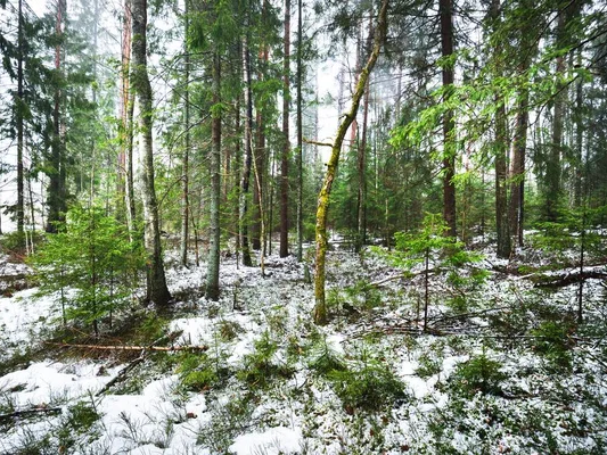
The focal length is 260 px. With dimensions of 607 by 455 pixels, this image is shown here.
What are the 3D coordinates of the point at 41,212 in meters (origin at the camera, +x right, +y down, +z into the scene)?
(-12.63, -0.73, 12.26)

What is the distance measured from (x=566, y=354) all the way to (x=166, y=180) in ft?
35.6

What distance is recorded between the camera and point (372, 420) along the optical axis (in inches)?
115

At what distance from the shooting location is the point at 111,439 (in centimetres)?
284

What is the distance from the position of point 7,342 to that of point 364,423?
25.6 feet

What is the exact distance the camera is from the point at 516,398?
295 cm

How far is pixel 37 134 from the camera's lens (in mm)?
11410

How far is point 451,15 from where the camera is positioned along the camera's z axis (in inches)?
303

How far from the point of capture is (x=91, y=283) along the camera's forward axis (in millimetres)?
5353

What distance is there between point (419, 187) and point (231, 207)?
734 centimetres

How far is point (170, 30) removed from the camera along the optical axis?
26.2 feet

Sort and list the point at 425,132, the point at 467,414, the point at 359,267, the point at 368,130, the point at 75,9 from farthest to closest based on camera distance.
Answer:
the point at 75,9
the point at 368,130
the point at 359,267
the point at 425,132
the point at 467,414

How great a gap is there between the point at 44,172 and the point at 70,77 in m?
4.17

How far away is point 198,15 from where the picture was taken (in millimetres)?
5755

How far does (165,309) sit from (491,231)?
710 inches

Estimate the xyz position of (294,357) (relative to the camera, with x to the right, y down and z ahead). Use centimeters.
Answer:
(-16, 218, 432)

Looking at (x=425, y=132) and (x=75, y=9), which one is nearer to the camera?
(x=425, y=132)

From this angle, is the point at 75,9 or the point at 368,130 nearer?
the point at 368,130

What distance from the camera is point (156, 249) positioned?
681cm

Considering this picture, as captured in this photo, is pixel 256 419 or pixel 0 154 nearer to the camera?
pixel 256 419

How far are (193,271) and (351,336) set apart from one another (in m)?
8.50

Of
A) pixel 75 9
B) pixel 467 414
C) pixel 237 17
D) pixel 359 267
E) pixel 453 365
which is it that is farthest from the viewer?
pixel 75 9

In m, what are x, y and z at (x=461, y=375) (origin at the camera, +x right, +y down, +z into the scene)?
(2.03, 1.92, 3.36)
